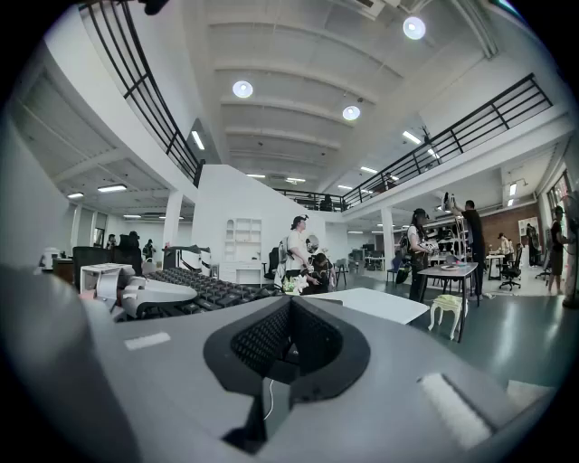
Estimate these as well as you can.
Prompt: From the camera, how far is the surface at 333,181? Tell me briefly.
Response: Estimated at 6.70 m.

Prompt: Camera-to-desk @ 380,304 range? Tell me briefly.
Response: Maybe 0.66 m.

Prompt: The surface at 318,167 and the surface at 174,227: which is further from the camera? Tell me briefly.
Response: The surface at 318,167.

Prompt: How far does the surface at 220,176 lie from the point of view of this shot? Tell me briefly.
Response: 3.45 m, roughly.

Prompt: What is the distance between the camera and the surface at 337,132? Tell me briefly.
Response: The camera is 4.78 m from the surface at 337,132.

Prompt: Now find how far the surface at 220,176 is from the surface at 267,250. Tell me briefly.
Response: Somewhere around 2.47 m.

